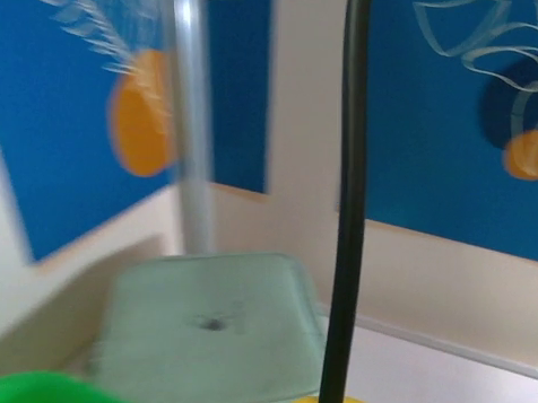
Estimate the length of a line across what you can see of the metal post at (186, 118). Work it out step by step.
Real size: about 5.2 cm
Opposite edges: (173, 119), (210, 118)
Apparent size = sqrt((210 - 173)^2 + (119 - 118)^2) = 37 px
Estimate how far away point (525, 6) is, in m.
0.455
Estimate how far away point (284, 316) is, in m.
0.499
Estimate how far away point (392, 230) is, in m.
0.629
